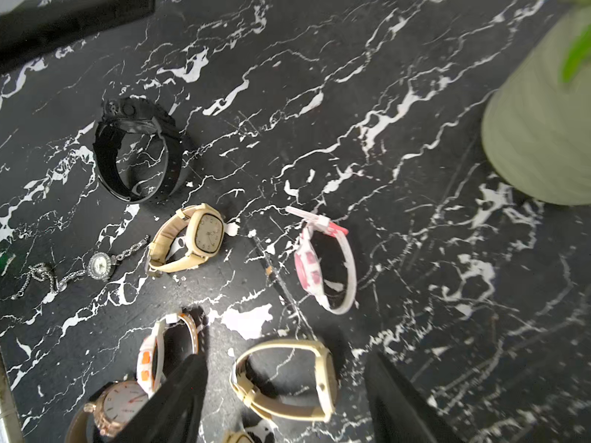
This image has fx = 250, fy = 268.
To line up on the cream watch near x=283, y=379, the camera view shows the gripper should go down.
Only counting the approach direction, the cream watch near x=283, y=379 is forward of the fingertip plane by 6 centimetres.
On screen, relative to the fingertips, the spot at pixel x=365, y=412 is lower.
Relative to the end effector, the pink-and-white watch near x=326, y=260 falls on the right.
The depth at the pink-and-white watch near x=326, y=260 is 20 centimetres.
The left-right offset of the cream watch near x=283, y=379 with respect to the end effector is 1 centimetre to the left.
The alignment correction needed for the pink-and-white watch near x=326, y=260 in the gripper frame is 3 centimetres to the right and 3 centimetres down.
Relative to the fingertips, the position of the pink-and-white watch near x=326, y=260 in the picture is higher.
